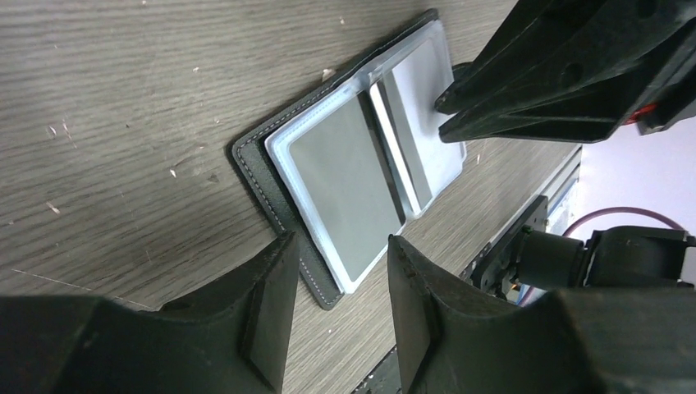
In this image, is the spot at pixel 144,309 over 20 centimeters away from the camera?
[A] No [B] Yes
A
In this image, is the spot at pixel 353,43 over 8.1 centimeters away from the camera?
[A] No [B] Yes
B
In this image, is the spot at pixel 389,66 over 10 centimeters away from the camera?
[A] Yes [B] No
A
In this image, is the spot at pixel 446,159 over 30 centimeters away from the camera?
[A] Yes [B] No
B
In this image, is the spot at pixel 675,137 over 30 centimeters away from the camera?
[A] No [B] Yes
B
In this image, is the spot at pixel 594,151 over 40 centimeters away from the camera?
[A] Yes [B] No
A
